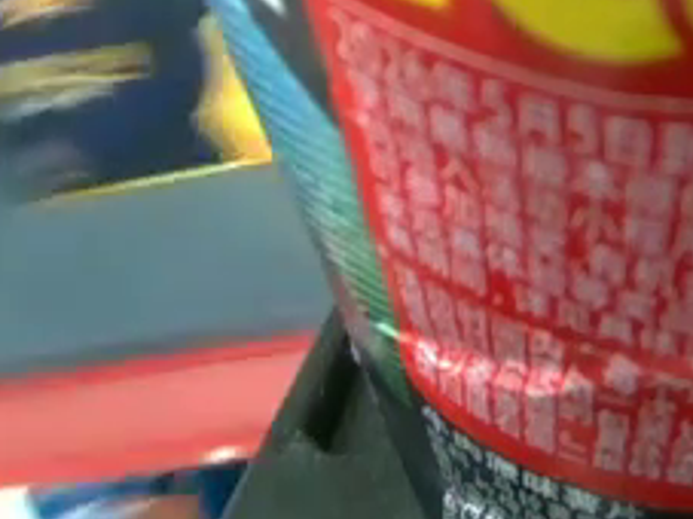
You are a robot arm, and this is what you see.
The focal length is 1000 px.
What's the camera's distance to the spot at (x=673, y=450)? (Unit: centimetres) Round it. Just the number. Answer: 6
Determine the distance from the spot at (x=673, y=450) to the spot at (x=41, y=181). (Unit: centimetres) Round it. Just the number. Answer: 39
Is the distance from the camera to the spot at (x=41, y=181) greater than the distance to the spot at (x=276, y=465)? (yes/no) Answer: yes
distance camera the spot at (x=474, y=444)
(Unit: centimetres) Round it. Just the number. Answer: 7
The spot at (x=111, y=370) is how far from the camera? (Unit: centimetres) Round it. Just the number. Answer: 36
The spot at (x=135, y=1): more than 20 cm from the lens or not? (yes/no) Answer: yes
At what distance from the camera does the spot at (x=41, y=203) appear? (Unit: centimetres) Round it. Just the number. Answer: 41
